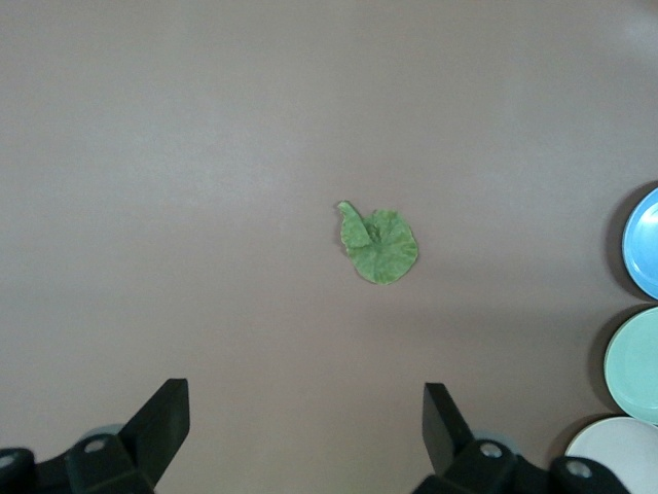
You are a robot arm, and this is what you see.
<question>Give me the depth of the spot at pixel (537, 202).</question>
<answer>0.625 m</answer>
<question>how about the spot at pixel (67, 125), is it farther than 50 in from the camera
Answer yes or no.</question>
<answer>no</answer>
